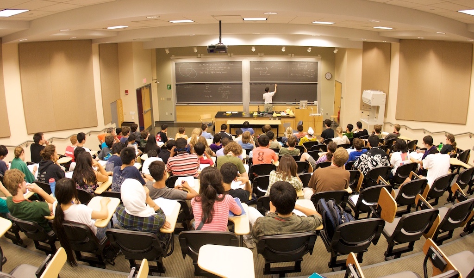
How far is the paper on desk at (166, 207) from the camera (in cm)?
375.0
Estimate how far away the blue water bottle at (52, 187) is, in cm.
479.3
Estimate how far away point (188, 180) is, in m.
4.46
